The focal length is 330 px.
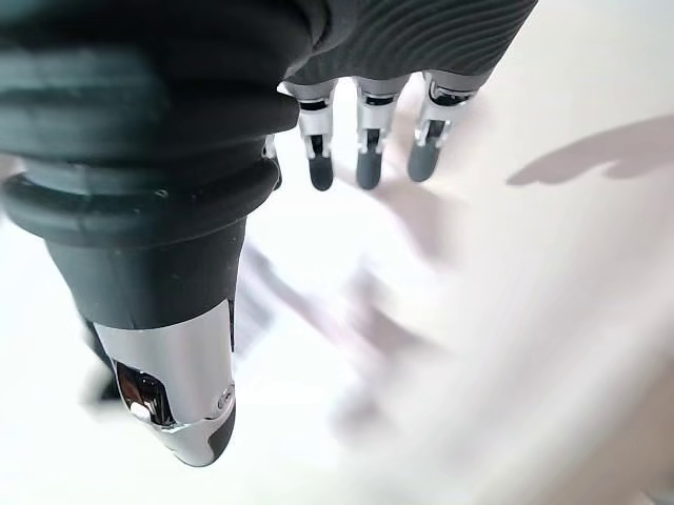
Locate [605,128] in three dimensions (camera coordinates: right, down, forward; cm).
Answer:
(17.6, -8.7, 20.8)

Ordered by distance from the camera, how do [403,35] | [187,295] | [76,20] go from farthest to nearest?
[403,35] → [187,295] → [76,20]

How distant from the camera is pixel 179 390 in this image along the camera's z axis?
0.07 metres

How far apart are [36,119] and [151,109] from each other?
0.046 feet

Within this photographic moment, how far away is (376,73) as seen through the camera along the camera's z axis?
0.10 m

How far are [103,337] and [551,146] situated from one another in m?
0.26

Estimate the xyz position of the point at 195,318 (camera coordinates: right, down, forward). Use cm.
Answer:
(-2.4, 0.9, 6.4)

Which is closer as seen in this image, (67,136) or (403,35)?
(67,136)

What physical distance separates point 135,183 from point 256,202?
21 millimetres

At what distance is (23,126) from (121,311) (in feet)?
0.10

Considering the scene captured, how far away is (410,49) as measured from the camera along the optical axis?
0.09 meters

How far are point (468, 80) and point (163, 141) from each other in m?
0.11

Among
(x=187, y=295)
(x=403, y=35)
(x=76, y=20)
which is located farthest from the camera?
(x=403, y=35)

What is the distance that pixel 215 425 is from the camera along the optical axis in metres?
0.08

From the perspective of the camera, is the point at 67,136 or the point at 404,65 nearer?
the point at 67,136

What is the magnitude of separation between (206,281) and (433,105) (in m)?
0.12

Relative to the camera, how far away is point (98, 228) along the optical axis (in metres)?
0.05

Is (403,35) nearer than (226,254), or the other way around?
(226,254)

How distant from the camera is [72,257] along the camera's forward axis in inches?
2.07

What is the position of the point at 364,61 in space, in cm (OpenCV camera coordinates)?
(1.2, -6.0, 9.7)

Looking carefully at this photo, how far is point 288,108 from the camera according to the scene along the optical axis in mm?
63

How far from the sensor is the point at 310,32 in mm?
64

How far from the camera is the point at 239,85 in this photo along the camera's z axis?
0.05 metres
